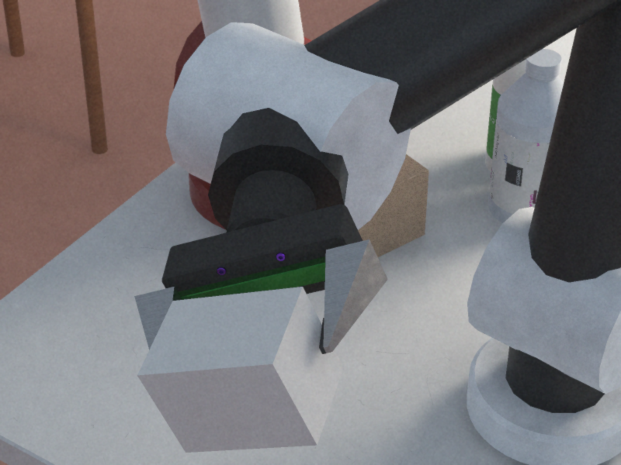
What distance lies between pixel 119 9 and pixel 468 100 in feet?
5.259

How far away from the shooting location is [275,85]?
831 millimetres

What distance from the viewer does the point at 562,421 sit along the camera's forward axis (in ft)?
3.510

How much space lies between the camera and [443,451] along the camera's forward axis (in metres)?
1.093

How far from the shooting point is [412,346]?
46.66 inches

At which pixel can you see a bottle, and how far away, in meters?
(524,135), 1.247 meters

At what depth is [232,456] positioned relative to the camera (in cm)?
108.9

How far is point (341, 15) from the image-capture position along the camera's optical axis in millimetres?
2932

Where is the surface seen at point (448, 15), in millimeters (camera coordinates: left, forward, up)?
(-81, 853, 128)

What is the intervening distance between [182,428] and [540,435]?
419mm

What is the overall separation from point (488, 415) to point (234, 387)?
43.7 cm

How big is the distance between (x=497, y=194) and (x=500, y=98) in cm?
9.0

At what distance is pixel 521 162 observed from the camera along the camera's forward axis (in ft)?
4.148

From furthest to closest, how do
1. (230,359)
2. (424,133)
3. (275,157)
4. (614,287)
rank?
1. (424,133)
2. (614,287)
3. (275,157)
4. (230,359)

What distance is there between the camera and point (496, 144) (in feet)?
4.207

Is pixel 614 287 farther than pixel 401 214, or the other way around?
pixel 401 214

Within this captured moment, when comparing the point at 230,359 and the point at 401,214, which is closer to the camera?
the point at 230,359

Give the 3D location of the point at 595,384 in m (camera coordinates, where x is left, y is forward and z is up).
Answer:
(-0.200, 1.016, -0.106)
